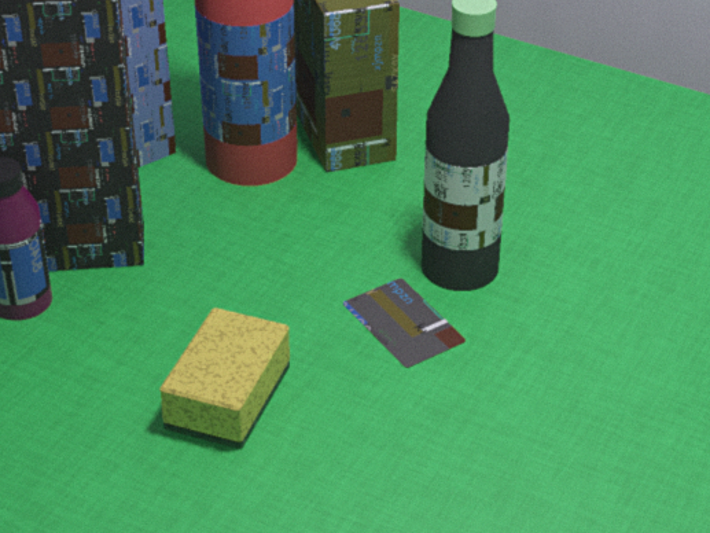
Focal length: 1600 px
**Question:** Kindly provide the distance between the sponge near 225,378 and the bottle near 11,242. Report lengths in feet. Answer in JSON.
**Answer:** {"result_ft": 0.6}

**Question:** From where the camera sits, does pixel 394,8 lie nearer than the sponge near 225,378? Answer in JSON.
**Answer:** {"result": false}

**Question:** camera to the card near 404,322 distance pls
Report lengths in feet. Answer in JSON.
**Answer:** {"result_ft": 3.9}

